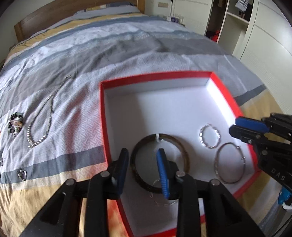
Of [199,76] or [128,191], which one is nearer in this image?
[128,191]

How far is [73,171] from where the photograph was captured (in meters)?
0.12

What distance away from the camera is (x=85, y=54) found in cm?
28.0

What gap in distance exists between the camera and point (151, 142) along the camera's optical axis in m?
0.15

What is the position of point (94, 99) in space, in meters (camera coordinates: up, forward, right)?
(0.034, 0.187, -0.088)

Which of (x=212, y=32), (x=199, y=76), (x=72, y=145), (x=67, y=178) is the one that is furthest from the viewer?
(x=212, y=32)

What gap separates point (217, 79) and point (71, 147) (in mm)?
267

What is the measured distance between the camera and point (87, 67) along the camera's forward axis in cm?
23.8

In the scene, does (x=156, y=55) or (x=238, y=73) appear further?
(x=238, y=73)

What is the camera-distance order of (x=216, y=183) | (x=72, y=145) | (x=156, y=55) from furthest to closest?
(x=156, y=55) > (x=72, y=145) > (x=216, y=183)

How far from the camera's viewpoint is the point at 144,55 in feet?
0.80

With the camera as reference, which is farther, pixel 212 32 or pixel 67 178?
pixel 212 32

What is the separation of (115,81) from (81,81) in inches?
4.19

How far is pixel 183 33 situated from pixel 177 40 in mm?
165

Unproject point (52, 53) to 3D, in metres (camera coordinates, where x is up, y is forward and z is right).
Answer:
(0.284, 0.324, -0.397)

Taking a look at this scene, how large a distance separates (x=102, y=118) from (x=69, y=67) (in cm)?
24.1

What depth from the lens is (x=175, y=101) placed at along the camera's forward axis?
0.630ft

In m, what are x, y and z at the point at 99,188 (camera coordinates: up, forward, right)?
(-0.044, 0.061, -0.029)

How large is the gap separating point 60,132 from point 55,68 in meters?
0.24

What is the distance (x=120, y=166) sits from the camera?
0.09m

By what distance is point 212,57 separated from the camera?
0.31 meters

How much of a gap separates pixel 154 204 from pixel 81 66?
319 millimetres

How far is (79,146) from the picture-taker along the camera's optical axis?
139mm
